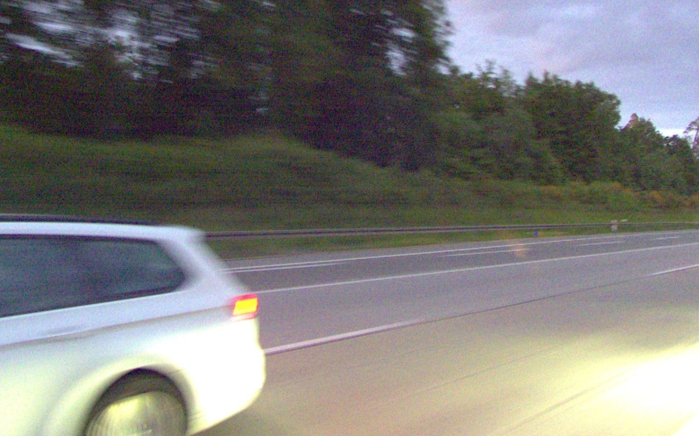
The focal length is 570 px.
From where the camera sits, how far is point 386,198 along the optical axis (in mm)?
35645

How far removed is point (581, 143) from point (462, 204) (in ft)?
152

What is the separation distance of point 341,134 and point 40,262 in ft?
143

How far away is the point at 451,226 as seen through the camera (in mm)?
32895

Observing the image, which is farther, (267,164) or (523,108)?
(523,108)

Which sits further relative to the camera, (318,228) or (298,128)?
(298,128)

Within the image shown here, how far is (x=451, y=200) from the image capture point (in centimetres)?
4304

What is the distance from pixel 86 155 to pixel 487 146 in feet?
165

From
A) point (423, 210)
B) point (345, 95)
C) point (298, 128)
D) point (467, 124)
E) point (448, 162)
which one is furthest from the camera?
point (467, 124)

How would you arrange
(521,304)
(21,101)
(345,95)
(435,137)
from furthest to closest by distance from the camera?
1. (435,137)
2. (345,95)
3. (21,101)
4. (521,304)

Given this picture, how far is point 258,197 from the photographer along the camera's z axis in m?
27.2

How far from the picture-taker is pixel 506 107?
254ft

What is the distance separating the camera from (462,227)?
3411 centimetres

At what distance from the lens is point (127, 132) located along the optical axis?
3641 centimetres

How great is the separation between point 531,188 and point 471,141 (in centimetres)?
1370

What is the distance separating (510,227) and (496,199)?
32.3 ft

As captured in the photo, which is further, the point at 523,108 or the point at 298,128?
the point at 523,108

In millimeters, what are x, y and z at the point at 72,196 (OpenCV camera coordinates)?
(-10307, -765, 20301)

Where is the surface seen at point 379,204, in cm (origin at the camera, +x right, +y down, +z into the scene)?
(174, -82, 3505)

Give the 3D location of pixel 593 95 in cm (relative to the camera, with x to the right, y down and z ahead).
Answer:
(3326, -1625, 8312)

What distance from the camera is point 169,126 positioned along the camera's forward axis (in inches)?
1339

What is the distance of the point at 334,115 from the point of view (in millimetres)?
45688

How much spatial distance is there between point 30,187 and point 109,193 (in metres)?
3.08
